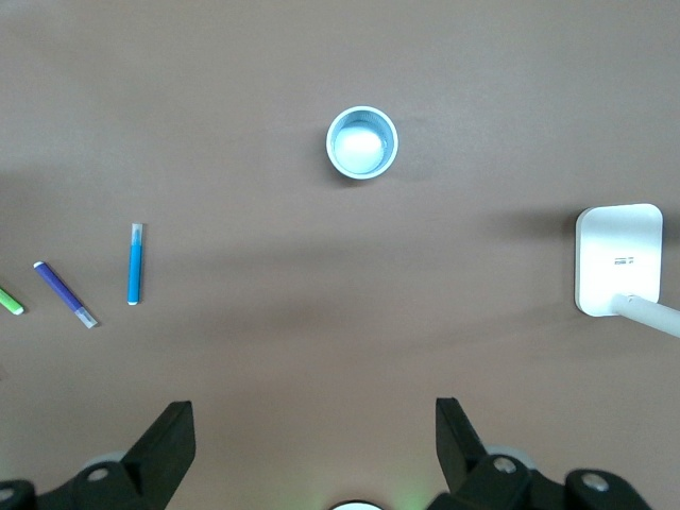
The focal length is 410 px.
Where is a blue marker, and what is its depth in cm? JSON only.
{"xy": [135, 244], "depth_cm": 63.7}
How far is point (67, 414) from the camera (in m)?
0.704
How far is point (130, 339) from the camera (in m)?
0.675
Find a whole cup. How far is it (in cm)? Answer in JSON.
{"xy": [362, 140], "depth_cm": 60.0}
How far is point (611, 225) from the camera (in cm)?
61.0
